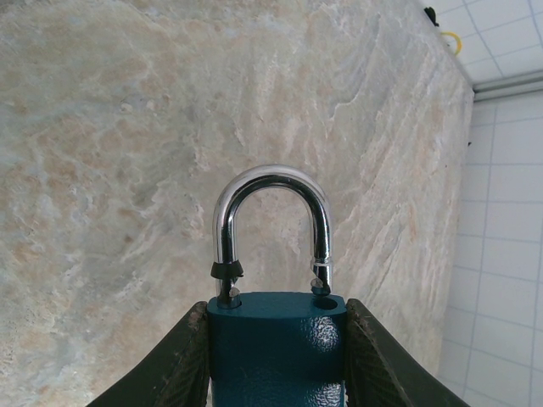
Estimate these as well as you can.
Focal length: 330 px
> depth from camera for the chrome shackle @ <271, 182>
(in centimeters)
8.4 centimeters.
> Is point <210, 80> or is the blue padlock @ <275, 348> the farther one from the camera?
Point <210, 80>.
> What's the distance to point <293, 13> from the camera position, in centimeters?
30.3 centimeters.
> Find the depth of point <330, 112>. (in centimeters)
34.3 centimeters.
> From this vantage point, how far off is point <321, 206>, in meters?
0.085 meters.
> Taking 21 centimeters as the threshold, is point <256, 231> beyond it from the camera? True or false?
True.
